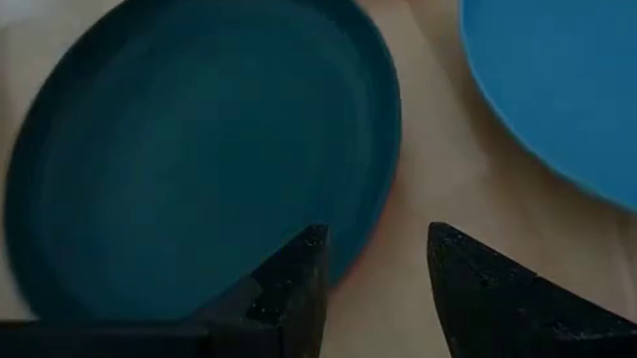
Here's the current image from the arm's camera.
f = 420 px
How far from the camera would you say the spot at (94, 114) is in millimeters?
243 millimetres
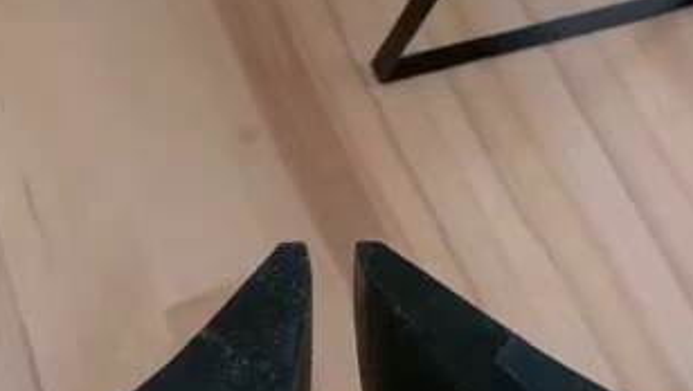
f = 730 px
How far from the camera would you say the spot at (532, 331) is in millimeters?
294 millimetres
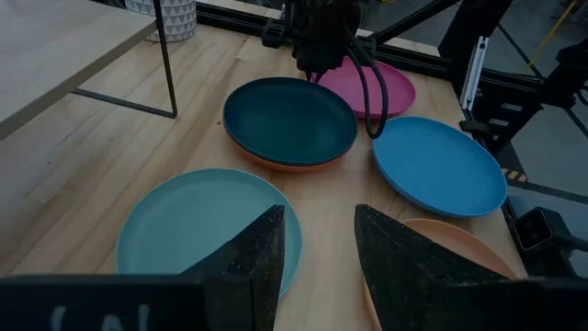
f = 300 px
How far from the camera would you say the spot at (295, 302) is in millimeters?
303 millimetres
